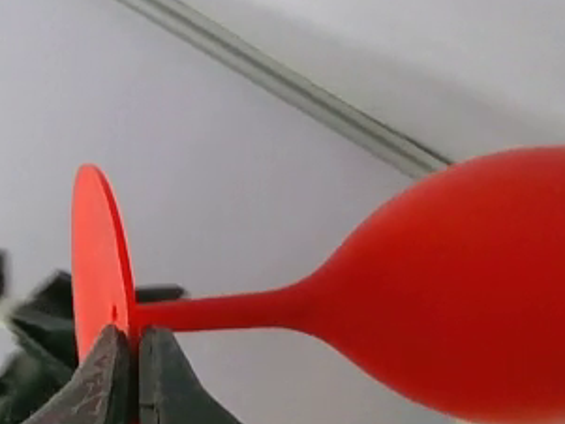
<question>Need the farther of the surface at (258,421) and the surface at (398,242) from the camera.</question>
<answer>the surface at (258,421)</answer>
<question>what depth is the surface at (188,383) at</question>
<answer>107 mm</answer>
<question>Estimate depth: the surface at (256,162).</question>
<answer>939 mm</answer>
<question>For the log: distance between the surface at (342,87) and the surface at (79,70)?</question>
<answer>318 mm</answer>
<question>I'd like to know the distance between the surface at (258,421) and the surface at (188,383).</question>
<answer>877 mm</answer>
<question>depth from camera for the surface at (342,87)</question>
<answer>912 mm</answer>
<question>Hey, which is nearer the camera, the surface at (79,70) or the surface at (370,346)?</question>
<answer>the surface at (370,346)</answer>
